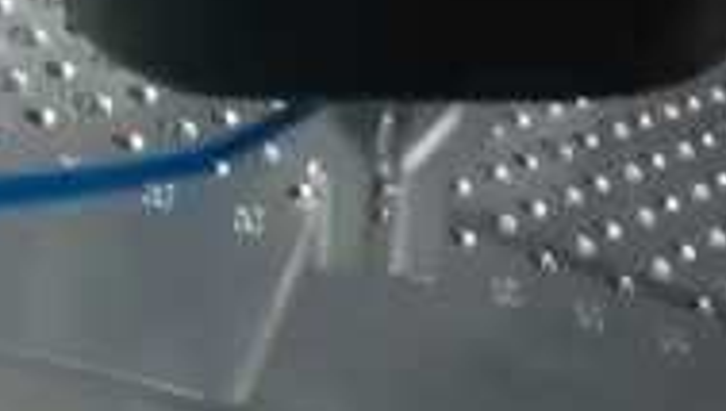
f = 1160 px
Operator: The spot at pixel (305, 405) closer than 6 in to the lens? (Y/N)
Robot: N
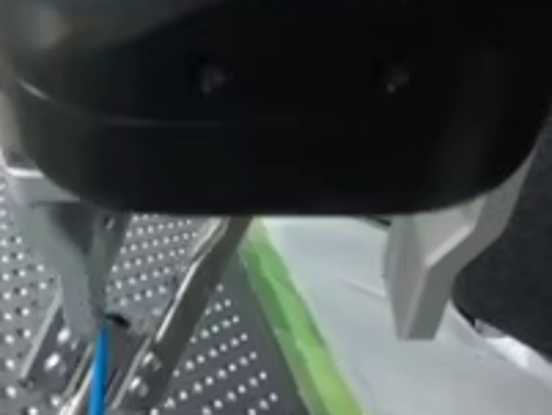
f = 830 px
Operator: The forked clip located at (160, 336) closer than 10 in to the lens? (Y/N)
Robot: Y
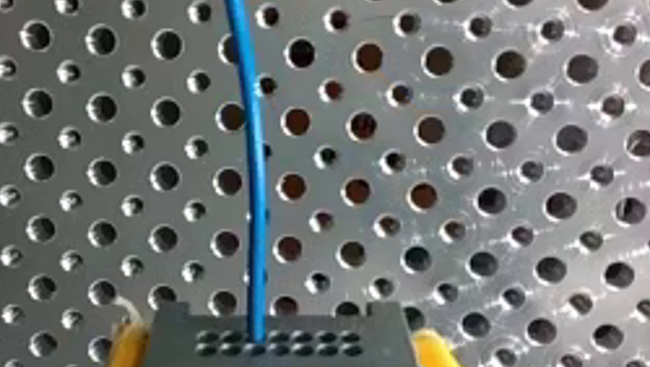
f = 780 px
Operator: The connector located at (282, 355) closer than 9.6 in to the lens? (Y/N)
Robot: Y
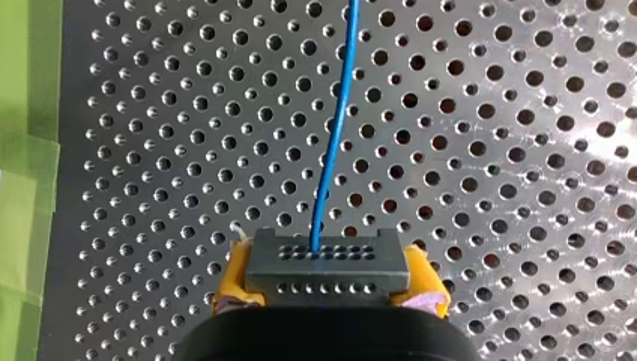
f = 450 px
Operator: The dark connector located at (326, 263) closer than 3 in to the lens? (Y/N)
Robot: N
